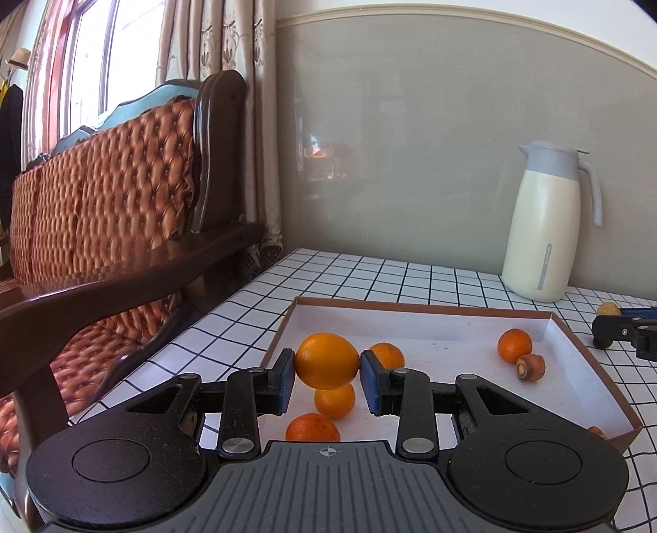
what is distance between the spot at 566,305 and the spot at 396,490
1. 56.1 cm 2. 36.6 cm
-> 1. 56.1 cm
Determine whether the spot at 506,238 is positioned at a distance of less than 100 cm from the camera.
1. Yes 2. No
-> 1. Yes
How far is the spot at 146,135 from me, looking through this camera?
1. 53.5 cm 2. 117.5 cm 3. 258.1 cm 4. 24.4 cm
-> 1. 53.5 cm
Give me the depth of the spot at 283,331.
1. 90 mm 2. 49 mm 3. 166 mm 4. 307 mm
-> 4. 307 mm
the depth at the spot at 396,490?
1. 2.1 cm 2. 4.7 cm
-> 2. 4.7 cm
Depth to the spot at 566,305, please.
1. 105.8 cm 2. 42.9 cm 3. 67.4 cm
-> 2. 42.9 cm
